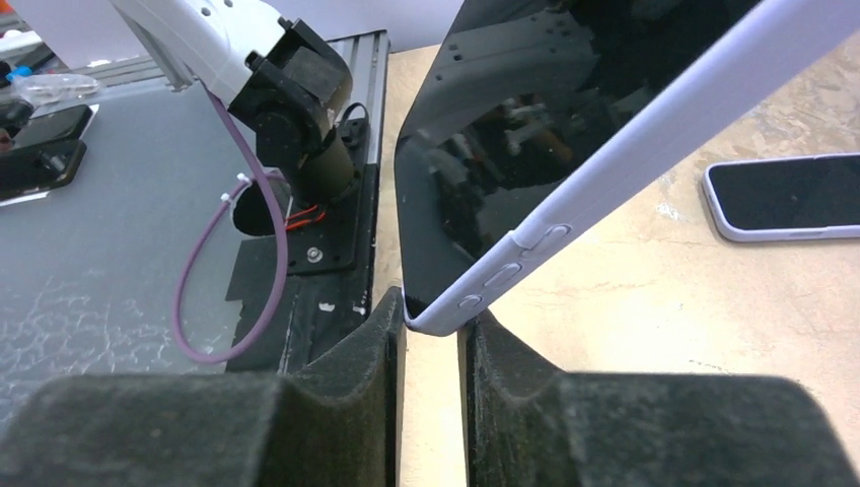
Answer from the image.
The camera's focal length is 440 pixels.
**how far from the white phone case located at [789, 30] are the gripper tips right now
A rough figure will do. Reply in plain English.**
From the end effector fingertips to the white phone case located at [789, 30] it is 118 mm.

